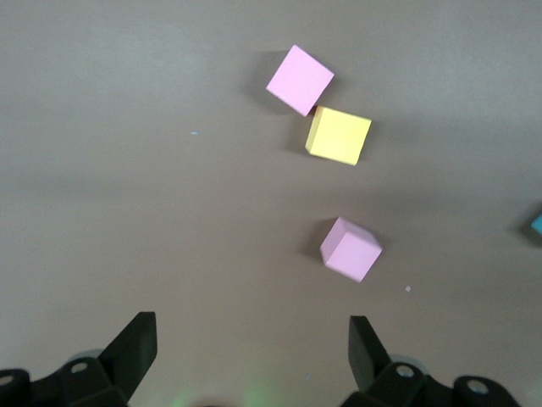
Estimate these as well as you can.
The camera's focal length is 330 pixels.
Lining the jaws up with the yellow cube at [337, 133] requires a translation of 9.2 centimeters to the right and 13.4 centimeters up.
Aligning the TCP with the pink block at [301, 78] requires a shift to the right.
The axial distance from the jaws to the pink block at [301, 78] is 25.0 centimeters.
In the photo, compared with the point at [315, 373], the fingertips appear higher.
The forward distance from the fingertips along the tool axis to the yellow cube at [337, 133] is 27.0 centimeters.
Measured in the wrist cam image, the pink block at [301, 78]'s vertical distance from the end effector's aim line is 19.7 centimeters up.
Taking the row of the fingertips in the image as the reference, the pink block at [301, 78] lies above it.
